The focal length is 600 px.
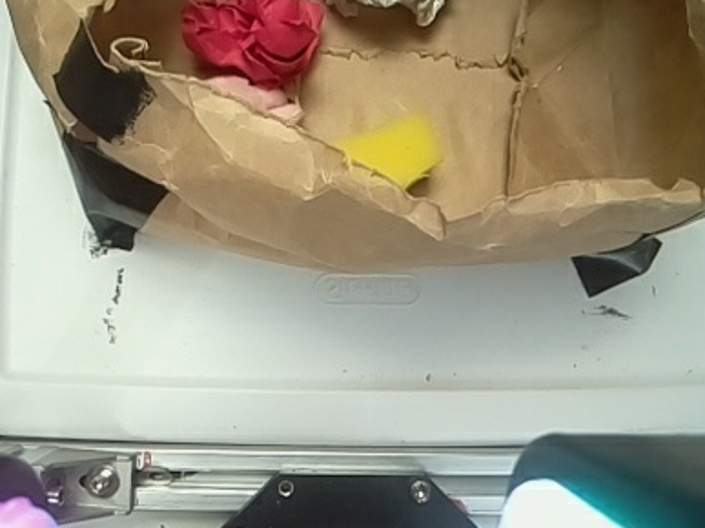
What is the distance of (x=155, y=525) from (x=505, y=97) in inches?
10.44

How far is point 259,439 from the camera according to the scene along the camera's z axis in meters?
0.271

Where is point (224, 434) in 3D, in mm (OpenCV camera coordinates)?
(-57, 78, 269)

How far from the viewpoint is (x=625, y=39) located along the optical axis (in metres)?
0.305

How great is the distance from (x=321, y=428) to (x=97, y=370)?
0.354 ft

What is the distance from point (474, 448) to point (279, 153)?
17.6cm

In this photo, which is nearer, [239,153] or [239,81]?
[239,153]

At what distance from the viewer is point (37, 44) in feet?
0.580

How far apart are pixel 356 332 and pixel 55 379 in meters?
0.143

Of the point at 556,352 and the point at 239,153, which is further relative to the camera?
the point at 556,352

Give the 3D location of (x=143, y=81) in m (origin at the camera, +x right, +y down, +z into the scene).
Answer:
(-0.062, -0.055, 0.174)

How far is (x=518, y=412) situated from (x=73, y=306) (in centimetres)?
21.3

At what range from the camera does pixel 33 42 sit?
17.8cm

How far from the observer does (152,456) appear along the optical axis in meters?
0.266

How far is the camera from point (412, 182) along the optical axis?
0.287 m

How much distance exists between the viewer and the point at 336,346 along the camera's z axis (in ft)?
0.918

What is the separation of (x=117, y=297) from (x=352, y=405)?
121 millimetres

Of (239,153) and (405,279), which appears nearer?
(239,153)

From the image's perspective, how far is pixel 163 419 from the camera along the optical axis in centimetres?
26.7

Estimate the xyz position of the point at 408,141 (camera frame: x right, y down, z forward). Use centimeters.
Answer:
(2.6, -5.7, 28.5)

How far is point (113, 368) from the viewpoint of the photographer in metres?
0.268
